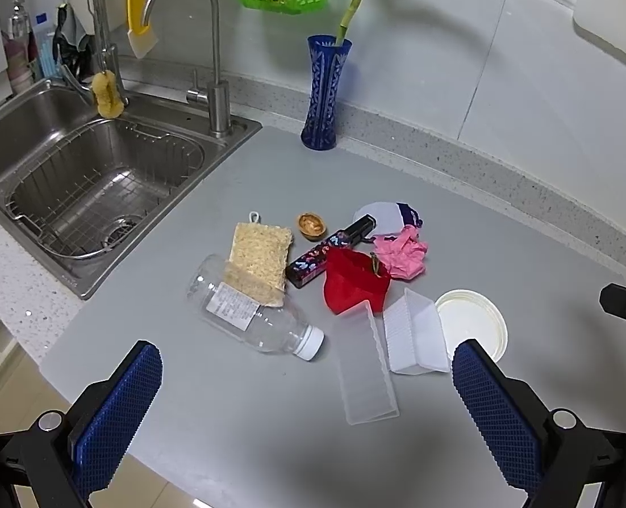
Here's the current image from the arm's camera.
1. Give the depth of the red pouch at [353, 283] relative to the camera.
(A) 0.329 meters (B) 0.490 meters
(A) 0.329 meters
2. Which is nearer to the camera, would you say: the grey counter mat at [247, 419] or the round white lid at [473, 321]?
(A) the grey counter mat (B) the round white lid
(A) the grey counter mat
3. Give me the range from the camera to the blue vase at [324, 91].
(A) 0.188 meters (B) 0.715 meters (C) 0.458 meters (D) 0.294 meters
(C) 0.458 meters
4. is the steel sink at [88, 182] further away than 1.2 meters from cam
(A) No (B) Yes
(A) No
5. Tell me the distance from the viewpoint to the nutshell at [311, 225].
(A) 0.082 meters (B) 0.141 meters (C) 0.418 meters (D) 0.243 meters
(C) 0.418 meters
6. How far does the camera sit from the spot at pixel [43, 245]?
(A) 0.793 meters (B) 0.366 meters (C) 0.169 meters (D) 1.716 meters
(B) 0.366 meters
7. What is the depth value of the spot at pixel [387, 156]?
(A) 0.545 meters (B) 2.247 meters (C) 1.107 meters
(A) 0.545 meters
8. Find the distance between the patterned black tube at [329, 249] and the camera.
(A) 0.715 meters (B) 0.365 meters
(B) 0.365 meters
